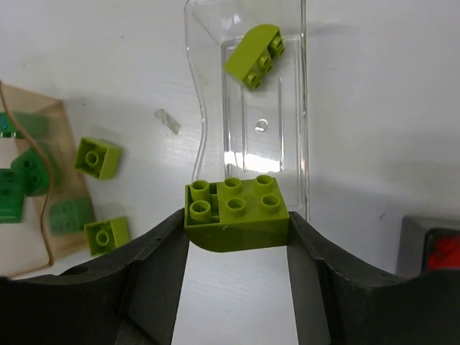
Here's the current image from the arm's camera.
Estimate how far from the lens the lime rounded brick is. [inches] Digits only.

5.2

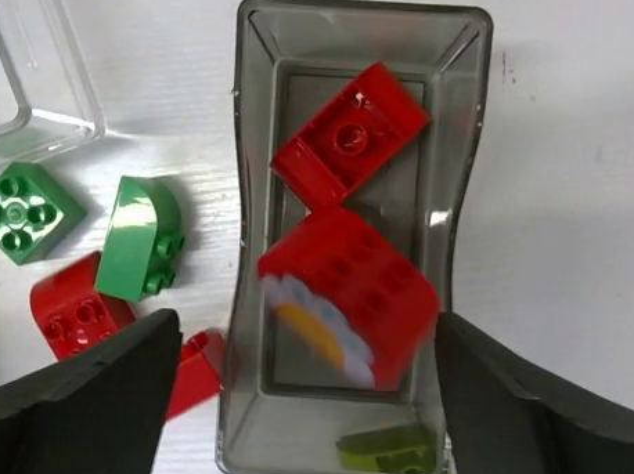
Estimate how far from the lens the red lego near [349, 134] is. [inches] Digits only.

8.3

